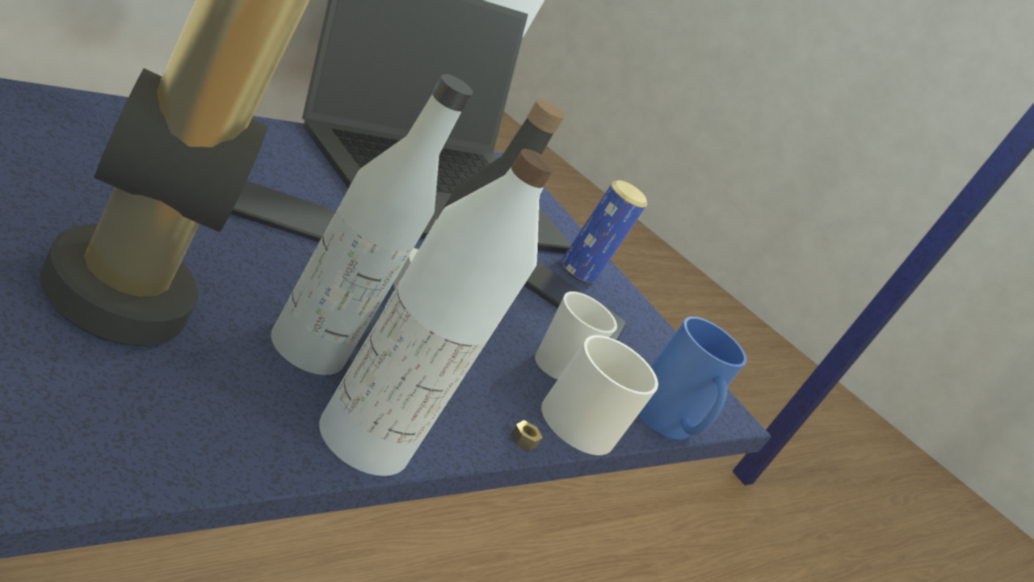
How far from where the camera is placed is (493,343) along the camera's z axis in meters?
1.349

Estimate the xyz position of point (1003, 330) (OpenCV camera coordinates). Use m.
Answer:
(1.487, 0.120, 3.735)

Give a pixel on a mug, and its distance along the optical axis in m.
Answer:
(596, 398), 1.237 m

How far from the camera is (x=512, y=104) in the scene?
14.404 feet

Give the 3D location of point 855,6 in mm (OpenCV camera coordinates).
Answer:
(1041, -877, 3764)

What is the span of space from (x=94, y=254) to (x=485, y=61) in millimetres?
799

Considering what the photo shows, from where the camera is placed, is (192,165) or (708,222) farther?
(708,222)

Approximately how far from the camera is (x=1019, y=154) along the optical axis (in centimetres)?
266.8

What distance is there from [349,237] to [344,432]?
169 mm

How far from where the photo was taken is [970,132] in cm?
367.4

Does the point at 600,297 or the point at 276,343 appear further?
the point at 600,297

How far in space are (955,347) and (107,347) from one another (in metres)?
3.282

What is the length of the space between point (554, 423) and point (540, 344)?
0.126m

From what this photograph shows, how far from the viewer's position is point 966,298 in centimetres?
377.0

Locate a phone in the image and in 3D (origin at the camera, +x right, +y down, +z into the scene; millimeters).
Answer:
(283, 212), at (-253, -85, 1322)

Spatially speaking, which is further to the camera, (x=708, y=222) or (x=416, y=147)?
(x=708, y=222)

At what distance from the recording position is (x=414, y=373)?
1.006 m

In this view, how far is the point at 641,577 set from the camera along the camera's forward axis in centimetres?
258.2

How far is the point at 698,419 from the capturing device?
4.544 feet
